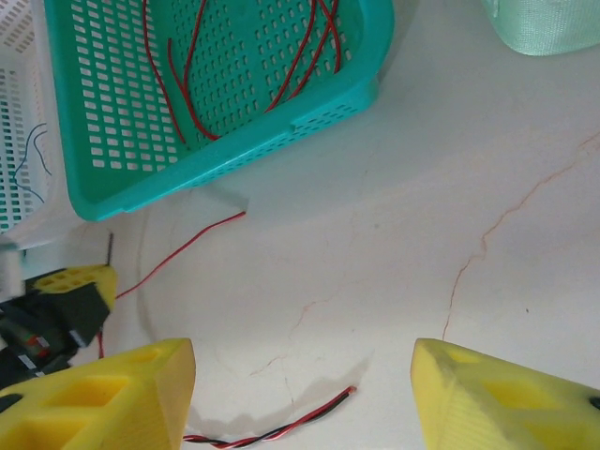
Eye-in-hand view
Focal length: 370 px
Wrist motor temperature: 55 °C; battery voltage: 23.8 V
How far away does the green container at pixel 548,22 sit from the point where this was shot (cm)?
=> 18.6
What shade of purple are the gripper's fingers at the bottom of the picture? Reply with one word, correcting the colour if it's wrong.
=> Yellow
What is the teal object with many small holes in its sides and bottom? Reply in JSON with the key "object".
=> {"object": "basket"}
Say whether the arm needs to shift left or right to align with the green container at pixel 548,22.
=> right
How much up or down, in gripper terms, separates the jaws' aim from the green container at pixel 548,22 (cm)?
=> 8.1 up
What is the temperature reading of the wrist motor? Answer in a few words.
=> 55 °C
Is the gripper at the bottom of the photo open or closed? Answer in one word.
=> Open
